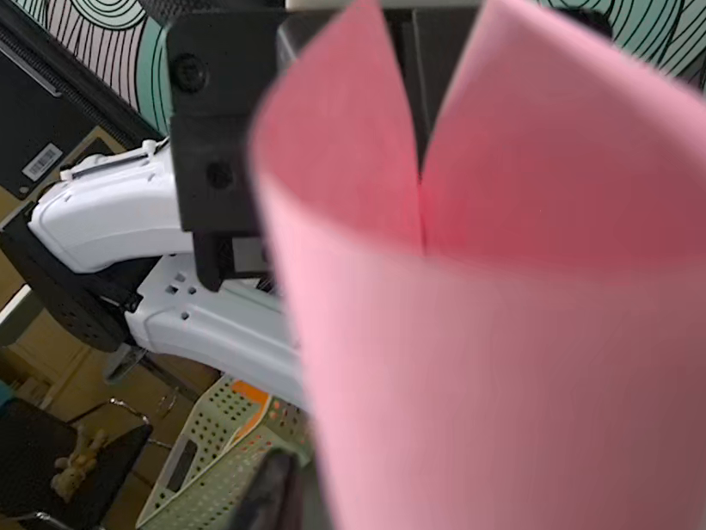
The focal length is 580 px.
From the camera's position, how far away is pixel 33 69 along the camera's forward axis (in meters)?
0.69

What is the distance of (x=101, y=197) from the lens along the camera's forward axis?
12.55 inches

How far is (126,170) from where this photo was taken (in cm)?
32.2

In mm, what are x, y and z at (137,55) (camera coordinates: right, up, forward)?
(-254, 233, 661)

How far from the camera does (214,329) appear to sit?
1.267 ft

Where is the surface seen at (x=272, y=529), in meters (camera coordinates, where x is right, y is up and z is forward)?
(-0.011, -0.034, 0.092)

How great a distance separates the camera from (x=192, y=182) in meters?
0.14

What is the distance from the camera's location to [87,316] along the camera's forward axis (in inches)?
15.92

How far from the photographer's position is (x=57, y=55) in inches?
26.58

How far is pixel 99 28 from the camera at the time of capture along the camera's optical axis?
0.65 metres

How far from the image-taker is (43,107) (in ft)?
2.50
